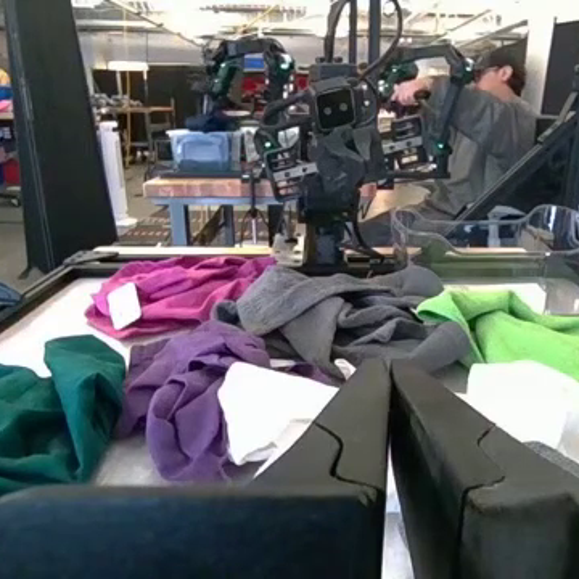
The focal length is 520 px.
**Question:** Which way along the left-right axis of the frame is the hand from the grey towel at [338, 316]?
**Answer:** Right

**Question:** Does forward motion of 20 centimeters put the gripper's fingertips on the far side of the point level with the grey towel at [338, 316]?
**Answer:** No

